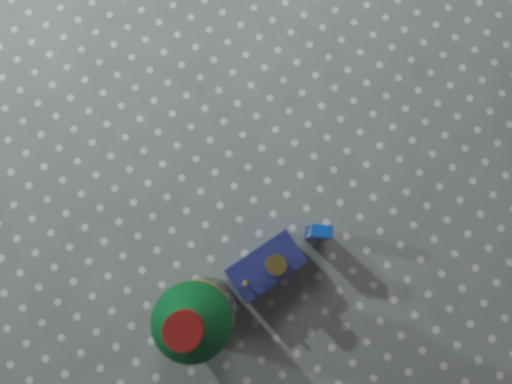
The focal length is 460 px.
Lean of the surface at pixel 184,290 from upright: 35°
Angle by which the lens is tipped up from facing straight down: 8°
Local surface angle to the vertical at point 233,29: 90°
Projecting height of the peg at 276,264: 0.026 meters
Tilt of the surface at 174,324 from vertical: 90°
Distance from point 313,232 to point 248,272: 0.074 meters
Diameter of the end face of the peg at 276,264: 0.020 meters
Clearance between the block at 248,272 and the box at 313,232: 0.014 meters
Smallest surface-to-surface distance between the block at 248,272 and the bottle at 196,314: 0.008 meters
